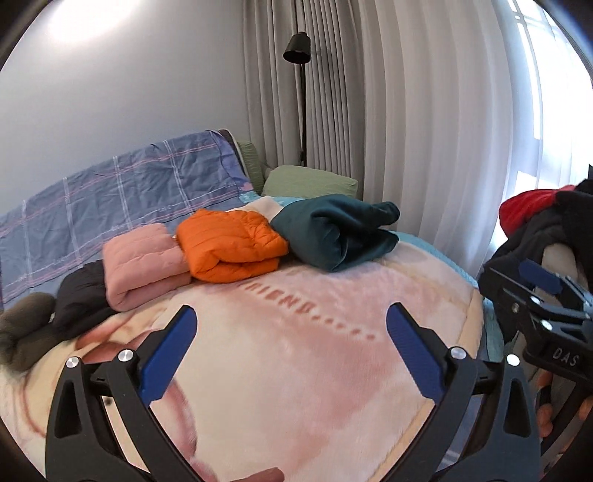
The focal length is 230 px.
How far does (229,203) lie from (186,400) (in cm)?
96.2

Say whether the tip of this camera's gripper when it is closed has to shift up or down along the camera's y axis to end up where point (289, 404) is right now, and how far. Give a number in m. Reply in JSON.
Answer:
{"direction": "down", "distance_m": 0.167}

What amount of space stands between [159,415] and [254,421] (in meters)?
0.138

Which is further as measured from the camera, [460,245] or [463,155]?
[460,245]

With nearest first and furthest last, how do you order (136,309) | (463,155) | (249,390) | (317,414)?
(317,414), (249,390), (136,309), (463,155)

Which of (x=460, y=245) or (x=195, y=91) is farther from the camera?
(x=195, y=91)

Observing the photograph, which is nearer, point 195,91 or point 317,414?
point 317,414

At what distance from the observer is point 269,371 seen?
27.7cm

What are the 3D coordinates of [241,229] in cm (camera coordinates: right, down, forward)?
(-12.5, -3.3, 53.4)

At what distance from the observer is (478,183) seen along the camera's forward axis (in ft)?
2.067

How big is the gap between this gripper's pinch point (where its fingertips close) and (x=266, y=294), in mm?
297

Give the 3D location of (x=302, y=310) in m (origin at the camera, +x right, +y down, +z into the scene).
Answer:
(0.014, 0.112, 0.370)

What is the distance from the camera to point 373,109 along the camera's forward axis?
867mm

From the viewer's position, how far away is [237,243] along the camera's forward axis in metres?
0.461

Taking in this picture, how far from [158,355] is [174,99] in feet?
4.743

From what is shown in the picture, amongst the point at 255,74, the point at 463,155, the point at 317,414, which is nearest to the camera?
the point at 317,414

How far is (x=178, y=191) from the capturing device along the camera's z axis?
0.972 m

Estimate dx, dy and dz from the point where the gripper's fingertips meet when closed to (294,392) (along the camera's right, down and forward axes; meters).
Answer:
(0.001, 0.157, 0.119)

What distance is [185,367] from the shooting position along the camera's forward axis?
277mm

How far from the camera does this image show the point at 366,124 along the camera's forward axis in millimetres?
922

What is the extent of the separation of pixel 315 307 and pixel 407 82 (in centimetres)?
97.2

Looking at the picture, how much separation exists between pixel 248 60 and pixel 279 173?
903 mm

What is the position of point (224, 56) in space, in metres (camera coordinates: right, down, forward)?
(-0.474, -1.284, 1.120)

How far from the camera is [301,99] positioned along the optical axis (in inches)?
42.61

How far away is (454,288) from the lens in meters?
0.423

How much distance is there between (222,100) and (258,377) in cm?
154.9

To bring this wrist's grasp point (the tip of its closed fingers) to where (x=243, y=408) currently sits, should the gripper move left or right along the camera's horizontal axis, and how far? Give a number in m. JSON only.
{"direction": "left", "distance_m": 0.063}
